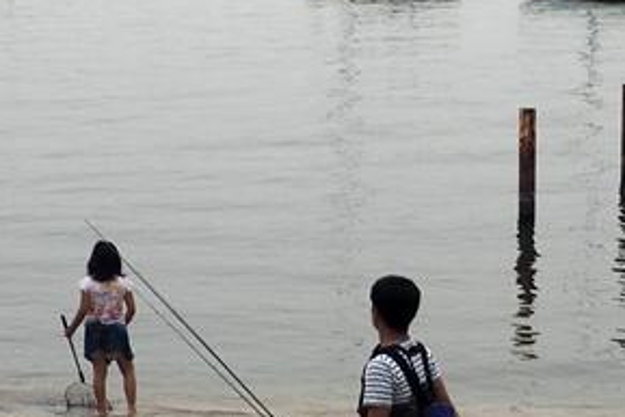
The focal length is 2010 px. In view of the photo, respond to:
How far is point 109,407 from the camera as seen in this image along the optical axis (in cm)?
1986

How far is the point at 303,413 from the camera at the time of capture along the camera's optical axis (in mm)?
21042

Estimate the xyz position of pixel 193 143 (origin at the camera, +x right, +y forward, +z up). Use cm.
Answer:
(-267, 4507, 146)

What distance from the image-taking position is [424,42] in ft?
238

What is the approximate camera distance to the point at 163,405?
2086cm

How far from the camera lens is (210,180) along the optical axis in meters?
39.4

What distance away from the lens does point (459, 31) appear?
7775 centimetres

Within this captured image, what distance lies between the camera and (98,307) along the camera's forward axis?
17804 mm

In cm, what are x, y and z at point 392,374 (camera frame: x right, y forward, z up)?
(38, 947, -78)

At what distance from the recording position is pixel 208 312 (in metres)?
26.9

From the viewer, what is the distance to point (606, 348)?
81.3 feet
